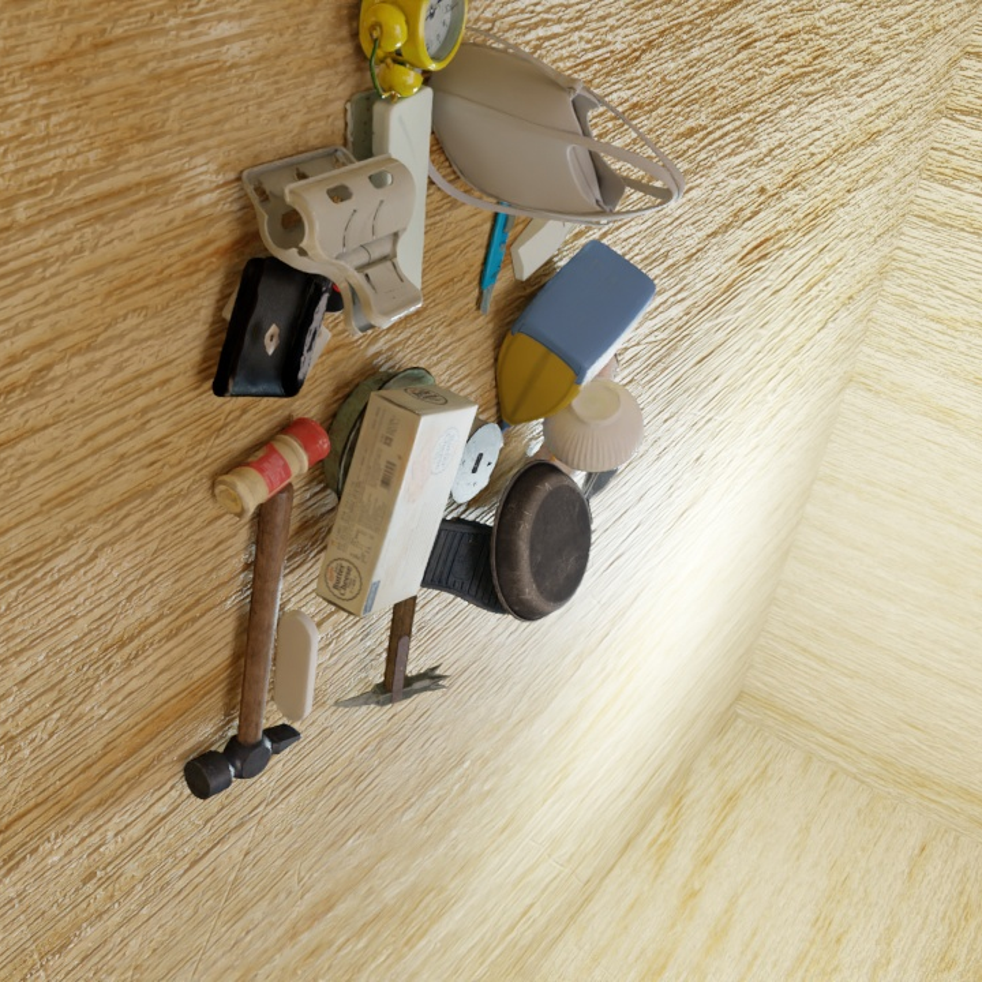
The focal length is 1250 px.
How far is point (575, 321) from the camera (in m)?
1.356
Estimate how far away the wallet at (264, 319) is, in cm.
96.5
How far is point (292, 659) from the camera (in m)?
1.237
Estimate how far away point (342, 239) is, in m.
0.876
